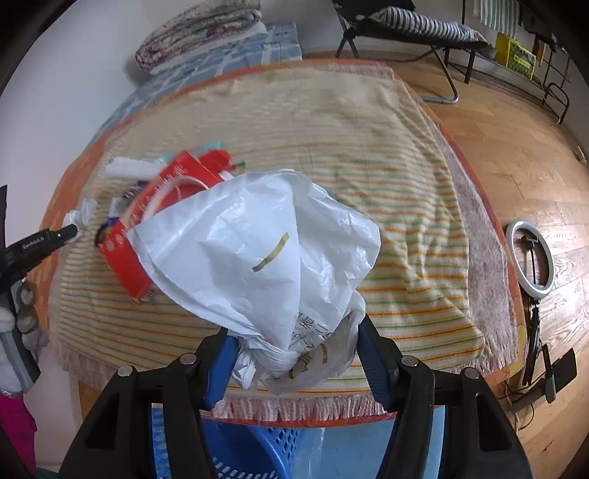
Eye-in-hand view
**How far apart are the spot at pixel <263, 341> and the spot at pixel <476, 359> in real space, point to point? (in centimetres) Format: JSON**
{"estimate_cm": 17.3}

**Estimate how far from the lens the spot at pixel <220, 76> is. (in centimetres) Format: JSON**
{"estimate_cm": 40.7}

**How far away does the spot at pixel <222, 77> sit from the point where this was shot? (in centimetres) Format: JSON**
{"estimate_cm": 39.9}

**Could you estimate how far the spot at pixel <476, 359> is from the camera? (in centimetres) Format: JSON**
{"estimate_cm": 12.7}

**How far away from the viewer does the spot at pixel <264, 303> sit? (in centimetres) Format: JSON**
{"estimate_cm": 8.2}

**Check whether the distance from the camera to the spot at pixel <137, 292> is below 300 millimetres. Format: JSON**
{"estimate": true}

